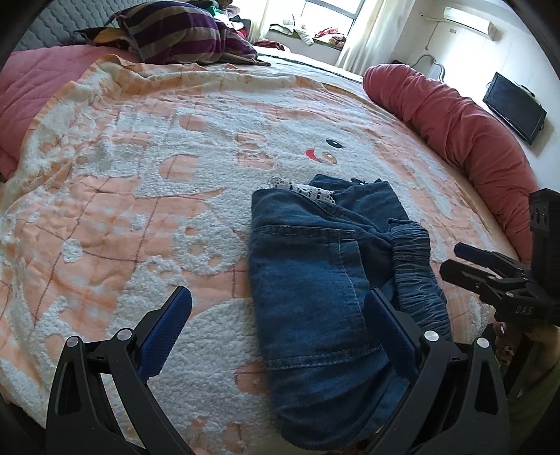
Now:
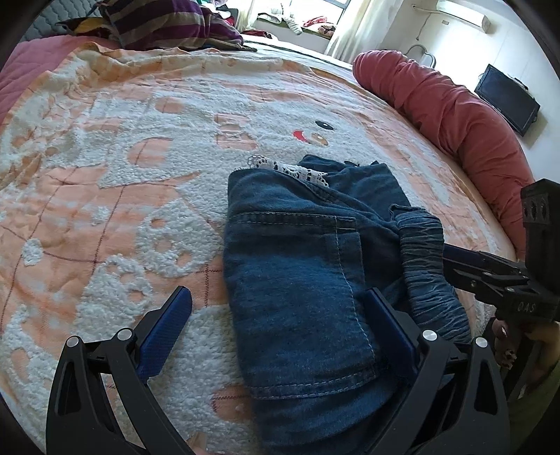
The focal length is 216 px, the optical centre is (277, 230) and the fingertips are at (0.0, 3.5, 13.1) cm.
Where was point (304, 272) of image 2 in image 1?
[312, 272]
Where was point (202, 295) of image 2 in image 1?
[230, 290]
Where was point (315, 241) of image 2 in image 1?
[321, 249]
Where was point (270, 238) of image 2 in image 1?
[286, 246]
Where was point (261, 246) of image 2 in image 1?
[279, 252]
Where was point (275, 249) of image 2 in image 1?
[290, 254]
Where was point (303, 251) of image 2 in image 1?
[312, 256]
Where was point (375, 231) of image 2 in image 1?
[371, 241]
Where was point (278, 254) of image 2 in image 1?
[292, 258]
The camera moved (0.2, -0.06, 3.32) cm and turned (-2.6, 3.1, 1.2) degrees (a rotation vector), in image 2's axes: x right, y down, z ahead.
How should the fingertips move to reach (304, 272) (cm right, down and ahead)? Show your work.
Match in image 1: (312, 272)
Lens distortion: small
Corrected for the turn = (312, 272) rotated by (2.6, -3.1, -1.2) degrees = (301, 261)
Shift in y = 261 - 272 = -11 px
Pixels from centre = 261 - 230 = 31 px
Depth = (focal length * move down - pixels from centre * move ahead) / shift = (216 * (-0.06) - 31 * 3.32) / (-11) = (-12.96 - 102.92) / (-11) = -115.88 / (-11) = 10.5 cm
Right of the camera = (x - centre x) * depth / focal length = (304 - 277) * 10.5 / 216 = 1.3 cm
Down from the camera = (y - centre y) * depth / focal length = (272 - 230) * 10.5 / 216 = 2.0 cm
From the fingertips = (right, down, depth) - fingertips = (1.3, 2.0, 10.5) - (0.0, 3.5, 13.1) = (1.3, -1.5, -2.6) cm
If I closed now, would that point be between the fingertips? no
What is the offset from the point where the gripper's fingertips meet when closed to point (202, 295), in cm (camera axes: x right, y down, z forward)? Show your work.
Match in image 1: (230, 290)
Lens distortion: too large to triangulate
Estimated depth ~ 11.5 cm
Right of the camera ~ -4.3 cm
Down from the camera ~ 3.7 cm
From the fingertips = (right, down, depth) - fingertips = (-4.3, 3.7, 11.5) - (0.0, 3.5, 13.1) = (-4.3, 0.2, -1.6) cm
If I closed now, would that point be between the fingertips? maybe
